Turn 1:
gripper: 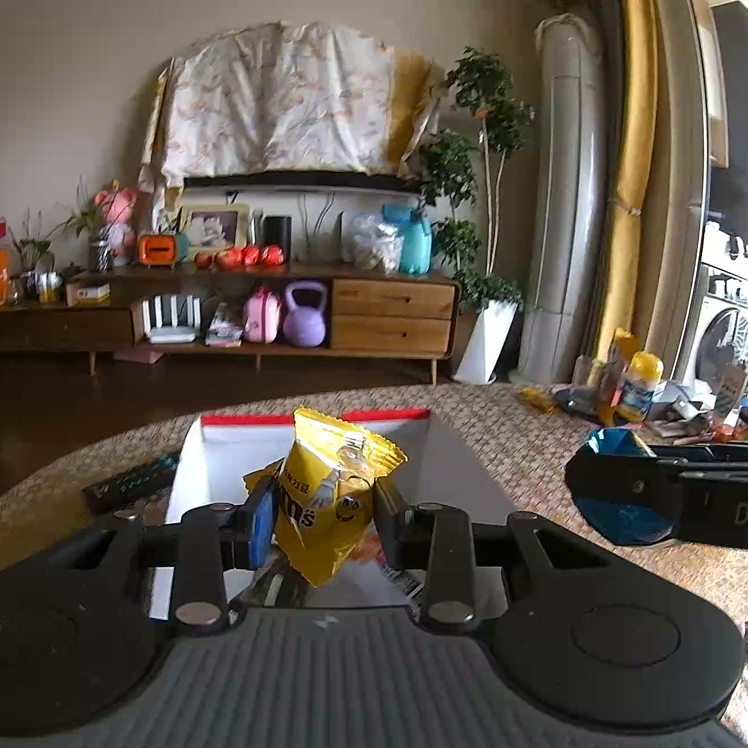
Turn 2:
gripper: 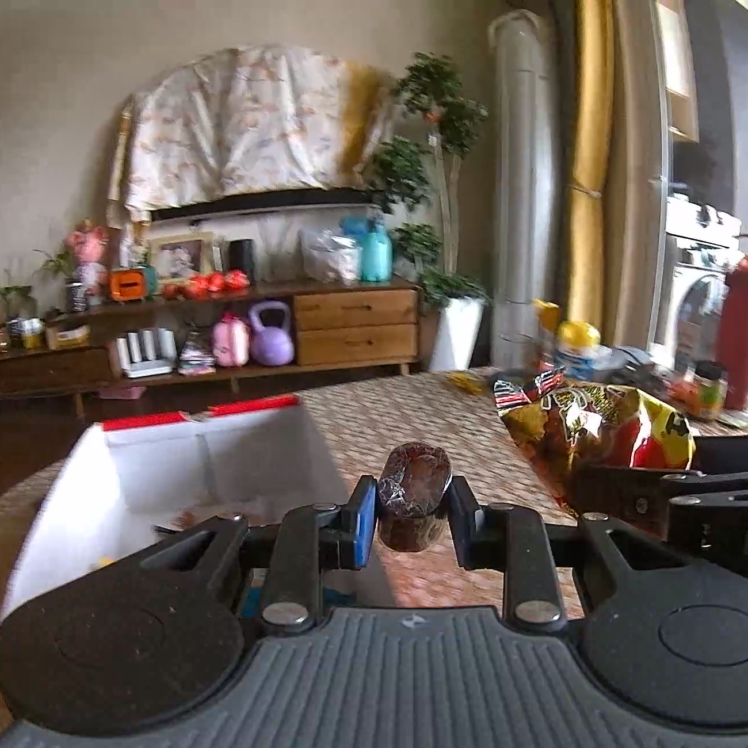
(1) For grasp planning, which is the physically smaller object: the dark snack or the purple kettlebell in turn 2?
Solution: The dark snack.
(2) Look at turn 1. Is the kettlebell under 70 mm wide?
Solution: No.
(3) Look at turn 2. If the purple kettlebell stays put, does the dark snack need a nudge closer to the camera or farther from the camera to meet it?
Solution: Farther.
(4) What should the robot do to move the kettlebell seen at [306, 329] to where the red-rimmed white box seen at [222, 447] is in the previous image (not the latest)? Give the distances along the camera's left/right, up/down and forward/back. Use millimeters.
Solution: 9 mm to the left; 269 mm down; 1336 mm back.
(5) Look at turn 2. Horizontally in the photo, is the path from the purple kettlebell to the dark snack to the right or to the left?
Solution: Right.
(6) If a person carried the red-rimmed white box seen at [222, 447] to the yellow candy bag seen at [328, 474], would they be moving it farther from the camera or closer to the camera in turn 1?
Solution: Closer.
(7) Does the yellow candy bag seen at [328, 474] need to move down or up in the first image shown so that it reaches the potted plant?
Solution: Up.
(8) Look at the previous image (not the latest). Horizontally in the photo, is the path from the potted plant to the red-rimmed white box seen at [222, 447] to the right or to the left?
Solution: Left.
